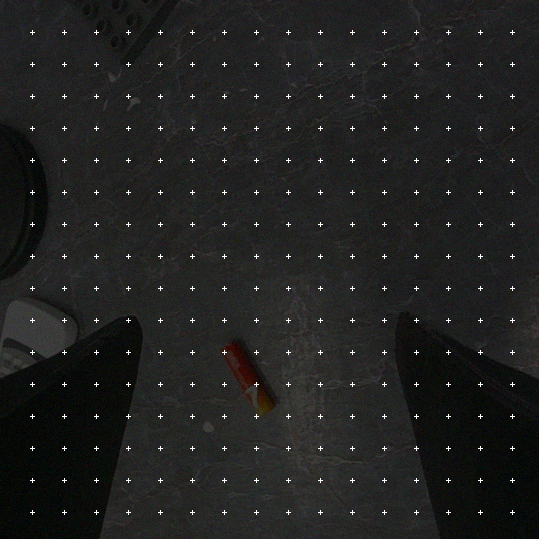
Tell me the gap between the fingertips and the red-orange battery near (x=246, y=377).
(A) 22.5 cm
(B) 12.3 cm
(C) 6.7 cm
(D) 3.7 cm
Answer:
(B)
